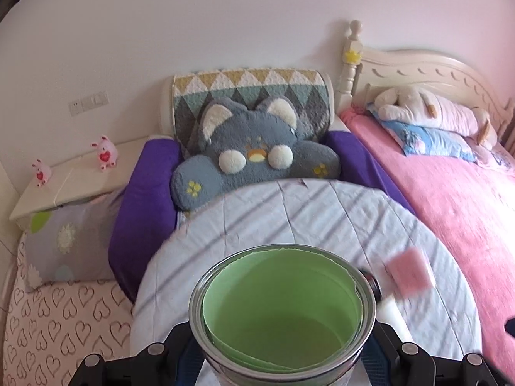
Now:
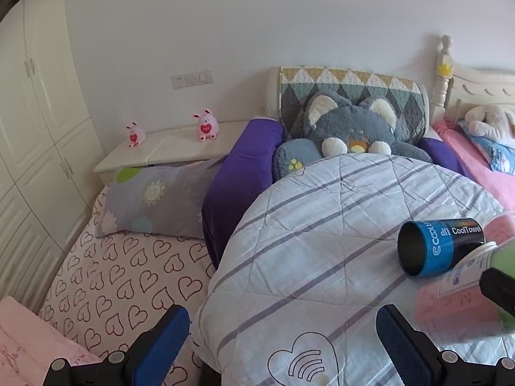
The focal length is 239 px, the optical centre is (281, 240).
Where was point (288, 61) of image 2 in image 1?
[184, 66]
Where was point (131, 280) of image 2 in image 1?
[68, 334]
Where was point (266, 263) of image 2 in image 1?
hidden
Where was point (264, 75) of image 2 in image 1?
[158, 88]
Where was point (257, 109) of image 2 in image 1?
[153, 126]
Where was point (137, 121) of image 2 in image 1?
[41, 155]
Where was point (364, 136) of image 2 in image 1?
[262, 143]
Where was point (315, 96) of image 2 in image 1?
[209, 107]
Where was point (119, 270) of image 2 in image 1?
[55, 325]
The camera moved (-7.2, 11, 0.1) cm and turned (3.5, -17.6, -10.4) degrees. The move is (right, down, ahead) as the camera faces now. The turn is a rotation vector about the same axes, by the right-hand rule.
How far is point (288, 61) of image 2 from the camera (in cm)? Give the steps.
Same point in image 1: (184, 66)
Lens distortion: too large to triangulate
Depth ~ 93.0 cm
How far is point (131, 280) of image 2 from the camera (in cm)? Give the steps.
Same point in image 1: (68, 334)
Lens distortion: too large to triangulate
Depth ~ 77.6 cm
